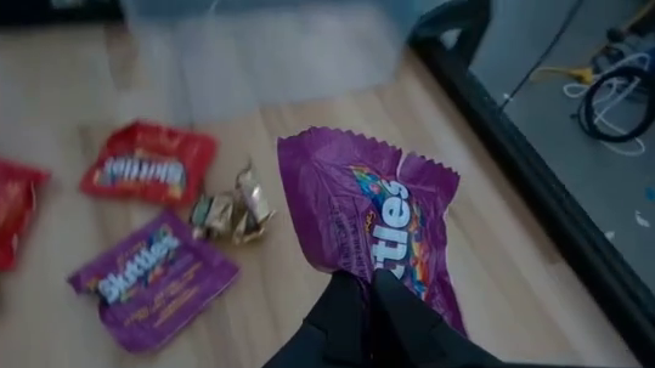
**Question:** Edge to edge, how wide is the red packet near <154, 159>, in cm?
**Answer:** 7.8 centimetres

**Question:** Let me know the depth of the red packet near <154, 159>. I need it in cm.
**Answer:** 28.7 centimetres

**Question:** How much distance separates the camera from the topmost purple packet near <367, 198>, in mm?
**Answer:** 117 millimetres

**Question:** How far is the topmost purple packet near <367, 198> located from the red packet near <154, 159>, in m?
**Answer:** 0.218 metres

